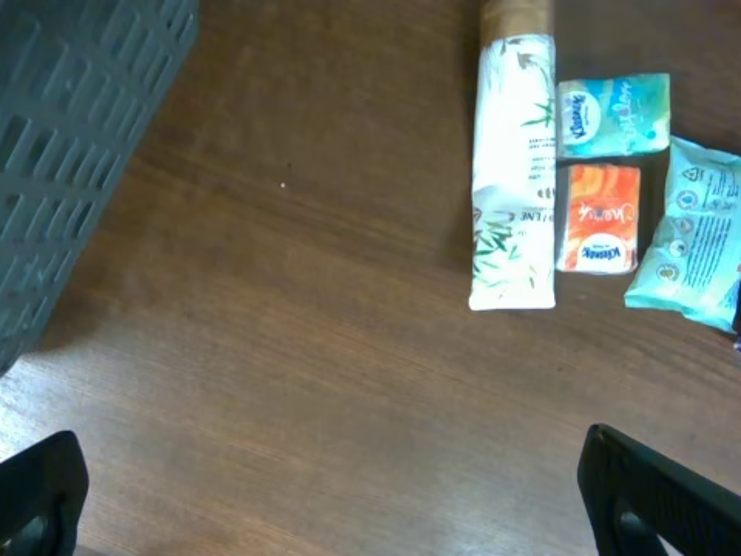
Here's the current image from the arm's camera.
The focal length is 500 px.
Query: What move in the gripper's own frame would carry the fingertips to the dark grey slatted plastic basket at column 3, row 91 (centimeters)? Round it. Return JSON. Positive means left and up and forward.
Result: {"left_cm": 13, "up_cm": 5, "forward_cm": 14}
